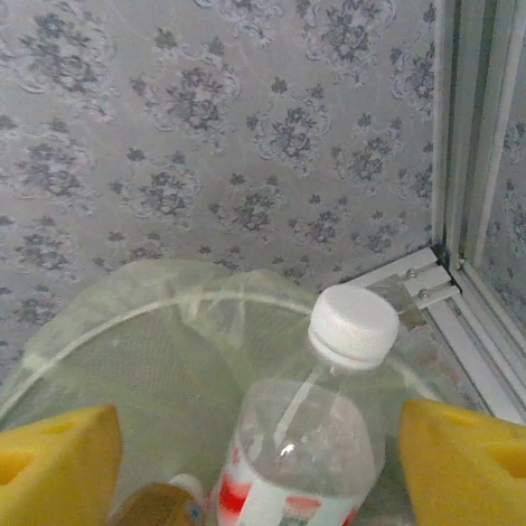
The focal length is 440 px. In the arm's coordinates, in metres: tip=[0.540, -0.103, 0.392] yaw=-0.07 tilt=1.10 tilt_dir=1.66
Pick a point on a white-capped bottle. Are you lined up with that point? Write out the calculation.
White-capped bottle: pixel (310, 426)
Where the gripper would land, going straight down: (340, 492)
Gap right in the picture ≈ -0.007 m
Gap up in the picture ≈ 0.022 m
Picture right, in the arm's axes = (cos(yaw), sin(yaw)) = (cos(-0.07), sin(-0.07)) = (0.998, -0.070)
Picture up, in the arm's axes = (-sin(yaw), cos(yaw)) = (0.070, 0.998)
Move = gap right × picture right + gap up × picture up = -0.007 × (0.998, -0.070) + 0.022 × (0.070, 0.998) = (-0.005, 0.022) m
New position = tip + move = (0.540, -0.103) + (-0.005, 0.022) = (0.535, -0.081) m
Distance to move = √((-0.005)² + 0.022²) = 0.023 m
Lined up (within 0.02 m)? 0.023 ≥ 0.02, so no
